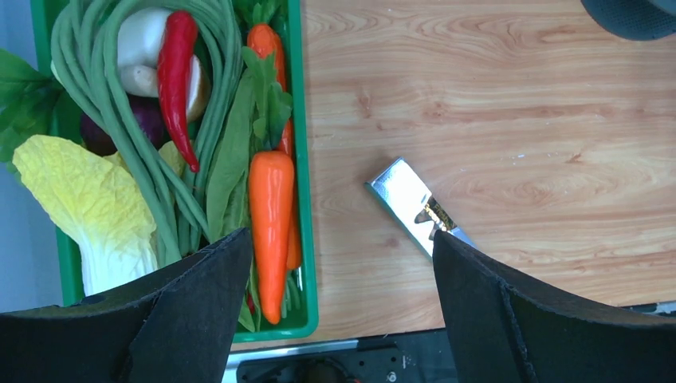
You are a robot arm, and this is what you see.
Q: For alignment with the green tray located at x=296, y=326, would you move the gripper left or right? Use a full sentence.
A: With the gripper as reference, the green tray located at x=296, y=326 sits to the left.
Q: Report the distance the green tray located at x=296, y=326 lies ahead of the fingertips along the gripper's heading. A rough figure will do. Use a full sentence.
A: Only counting the approach direction, the green tray located at x=296, y=326 is forward of the fingertip plane by 0.04m.
